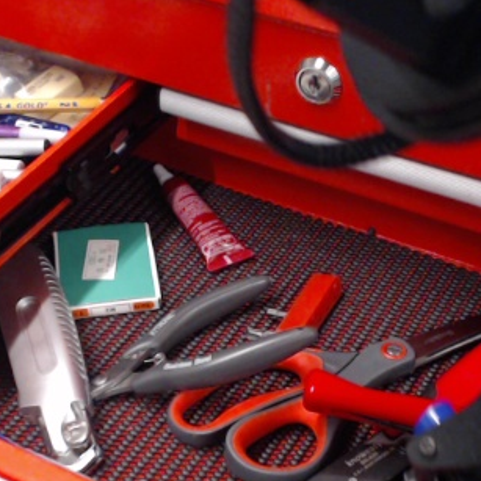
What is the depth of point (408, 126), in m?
0.158
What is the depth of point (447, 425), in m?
0.290
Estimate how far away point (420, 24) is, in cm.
13.7
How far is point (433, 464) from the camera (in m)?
0.281
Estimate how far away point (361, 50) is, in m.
0.160
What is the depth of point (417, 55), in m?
0.140
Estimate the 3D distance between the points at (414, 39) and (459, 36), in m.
0.009
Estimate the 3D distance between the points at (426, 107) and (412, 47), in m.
0.015
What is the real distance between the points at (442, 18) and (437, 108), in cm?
1.7
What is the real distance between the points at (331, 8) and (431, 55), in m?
0.021
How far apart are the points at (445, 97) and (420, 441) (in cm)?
15.5
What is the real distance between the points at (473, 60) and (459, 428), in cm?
16.3
